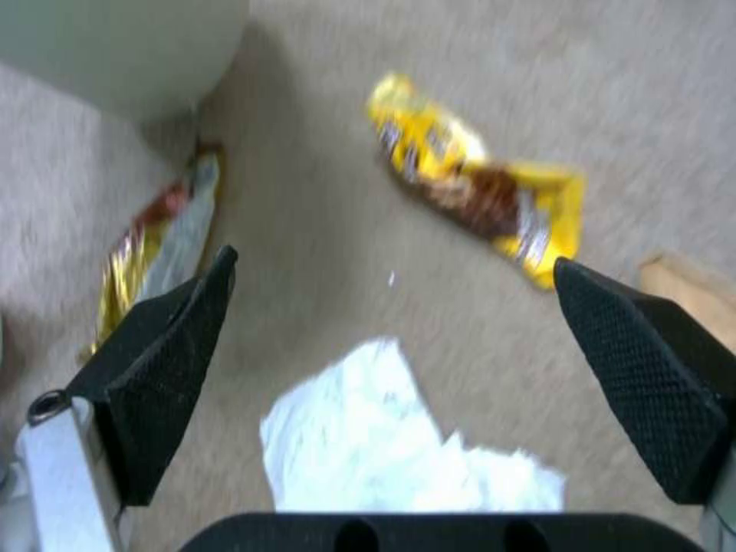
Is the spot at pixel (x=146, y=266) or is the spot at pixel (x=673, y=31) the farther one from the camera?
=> The spot at pixel (x=673, y=31).
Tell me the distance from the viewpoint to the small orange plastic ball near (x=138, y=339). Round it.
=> I can't see the small orange plastic ball here.
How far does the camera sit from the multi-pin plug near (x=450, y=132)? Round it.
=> I can't tell, because I don't see any multi-pin plug.
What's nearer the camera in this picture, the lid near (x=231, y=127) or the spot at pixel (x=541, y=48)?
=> No lid in view, so I can't say.
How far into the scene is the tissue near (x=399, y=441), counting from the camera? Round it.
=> 25cm.
